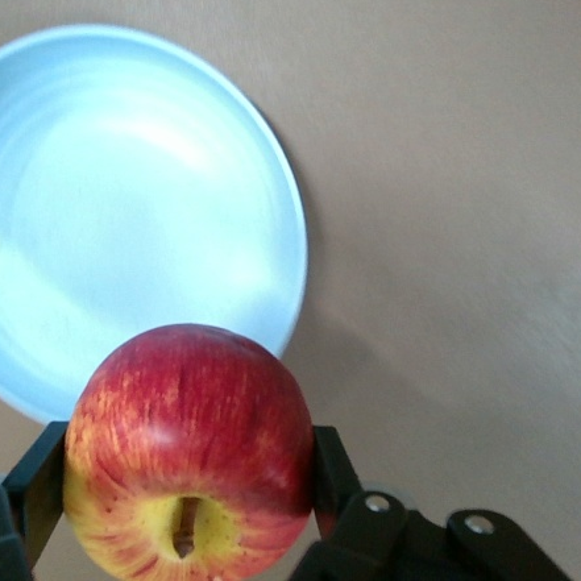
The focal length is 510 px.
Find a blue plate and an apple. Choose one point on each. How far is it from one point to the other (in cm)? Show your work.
Blue plate: at (104, 195), depth ≈ 25.4 cm
Apple: at (189, 439), depth ≈ 12.5 cm
Offset across the image ≈ 9.4 cm
Depth offset = 25.4 - 12.5 = 12.9 cm
Straight-line distance = sqrt(offset across the image^2 + depth offset^2) = sqrt(9.4^2 + 12.9^2) = 16.0 cm
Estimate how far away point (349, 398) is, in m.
0.266
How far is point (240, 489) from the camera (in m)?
0.127
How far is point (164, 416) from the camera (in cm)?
12.6
